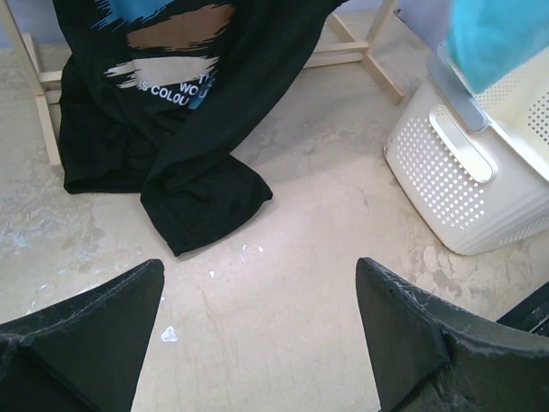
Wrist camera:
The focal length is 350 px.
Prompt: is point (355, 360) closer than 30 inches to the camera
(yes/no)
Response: yes

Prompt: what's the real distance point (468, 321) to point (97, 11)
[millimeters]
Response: 532 millimeters

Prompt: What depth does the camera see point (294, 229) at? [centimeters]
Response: 49.2 centimeters

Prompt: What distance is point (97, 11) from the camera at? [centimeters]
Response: 44.7 centimeters

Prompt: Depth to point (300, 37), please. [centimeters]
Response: 39.5 centimeters

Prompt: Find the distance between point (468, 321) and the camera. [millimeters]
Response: 80 millimeters

